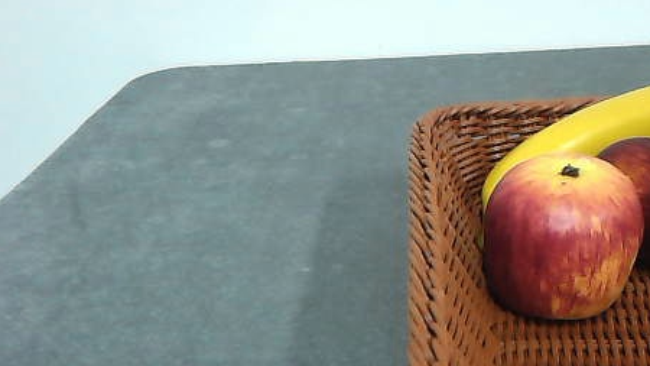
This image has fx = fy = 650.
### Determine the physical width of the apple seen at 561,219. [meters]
0.068 meters.

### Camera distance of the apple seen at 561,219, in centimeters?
27.2 centimeters.

